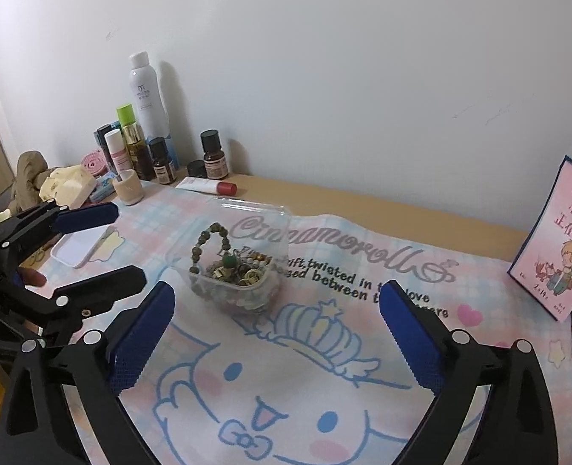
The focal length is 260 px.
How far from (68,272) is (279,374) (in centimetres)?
32.1

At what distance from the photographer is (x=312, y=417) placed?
0.543 ft

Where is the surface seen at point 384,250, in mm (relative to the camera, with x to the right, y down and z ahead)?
(112, 22, 284)

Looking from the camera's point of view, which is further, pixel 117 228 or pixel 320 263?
pixel 117 228

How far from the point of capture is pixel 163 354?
207 mm

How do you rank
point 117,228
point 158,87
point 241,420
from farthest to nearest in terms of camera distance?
point 158,87, point 117,228, point 241,420

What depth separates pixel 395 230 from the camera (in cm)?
31.1

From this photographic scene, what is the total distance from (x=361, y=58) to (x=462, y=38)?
139mm

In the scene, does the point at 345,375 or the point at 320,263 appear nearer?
the point at 345,375

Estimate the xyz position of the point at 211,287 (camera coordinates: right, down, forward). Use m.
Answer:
(-0.063, 0.048, 0.213)

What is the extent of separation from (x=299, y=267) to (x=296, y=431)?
0.533 feet

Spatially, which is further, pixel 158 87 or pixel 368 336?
pixel 158 87

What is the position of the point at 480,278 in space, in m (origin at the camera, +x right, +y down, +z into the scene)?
(0.224, 0.057, 0.237)

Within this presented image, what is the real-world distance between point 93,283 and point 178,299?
0.507 feet

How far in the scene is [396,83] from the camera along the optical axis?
10.50 inches

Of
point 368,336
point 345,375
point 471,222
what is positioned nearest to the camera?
point 345,375

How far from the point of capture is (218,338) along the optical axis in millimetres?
221

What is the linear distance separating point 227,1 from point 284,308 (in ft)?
1.34

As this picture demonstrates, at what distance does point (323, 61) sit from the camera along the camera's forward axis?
0.928 feet

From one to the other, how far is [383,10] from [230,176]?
352 millimetres

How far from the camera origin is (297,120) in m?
0.35

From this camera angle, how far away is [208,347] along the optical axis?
0.21m

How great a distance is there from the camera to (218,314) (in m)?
0.24
